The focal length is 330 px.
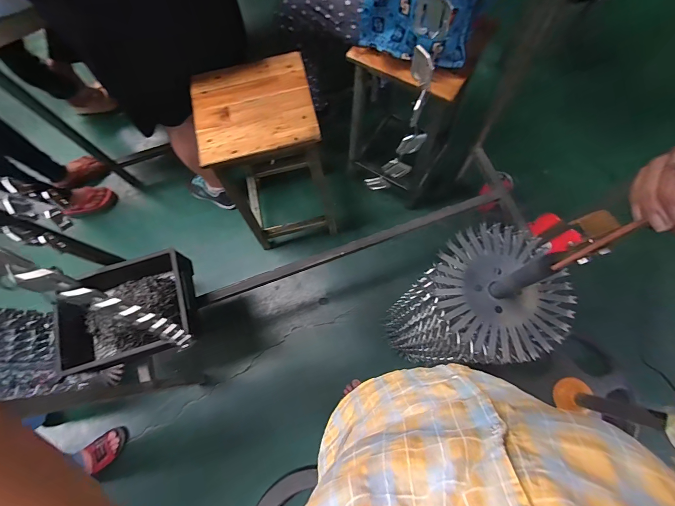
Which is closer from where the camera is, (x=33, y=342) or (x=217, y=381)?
(x=33, y=342)

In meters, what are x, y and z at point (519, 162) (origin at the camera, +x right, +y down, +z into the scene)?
(0.815, -0.404, 1.485)

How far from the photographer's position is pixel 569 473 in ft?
0.676

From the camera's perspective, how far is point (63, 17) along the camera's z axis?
0.750 m

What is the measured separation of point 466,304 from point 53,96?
1.892 m

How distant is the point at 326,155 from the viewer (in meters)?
1.390

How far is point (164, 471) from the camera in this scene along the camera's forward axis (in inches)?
43.85

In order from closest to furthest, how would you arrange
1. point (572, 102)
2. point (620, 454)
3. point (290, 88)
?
point (620, 454) → point (290, 88) → point (572, 102)

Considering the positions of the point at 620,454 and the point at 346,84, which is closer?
the point at 620,454

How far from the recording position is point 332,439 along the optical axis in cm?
47.0

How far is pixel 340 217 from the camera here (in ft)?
4.819

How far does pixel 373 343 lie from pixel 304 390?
306mm

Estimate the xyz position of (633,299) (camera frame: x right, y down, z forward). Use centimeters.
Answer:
(109.1, 17.0, 122.3)

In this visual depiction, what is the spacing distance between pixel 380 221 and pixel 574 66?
96.9 centimetres

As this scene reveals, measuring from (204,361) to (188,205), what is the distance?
2.370ft

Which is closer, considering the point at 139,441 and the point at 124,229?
the point at 139,441

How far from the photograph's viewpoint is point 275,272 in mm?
1024

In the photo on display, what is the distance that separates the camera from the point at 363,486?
224 millimetres

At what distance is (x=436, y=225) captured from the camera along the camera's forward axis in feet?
4.579

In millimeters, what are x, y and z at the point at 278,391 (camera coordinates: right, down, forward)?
(-216, 504, 1214)

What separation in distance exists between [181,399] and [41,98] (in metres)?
1.394

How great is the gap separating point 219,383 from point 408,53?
1.229 m

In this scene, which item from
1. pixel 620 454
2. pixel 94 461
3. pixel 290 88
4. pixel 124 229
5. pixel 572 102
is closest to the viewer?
pixel 620 454
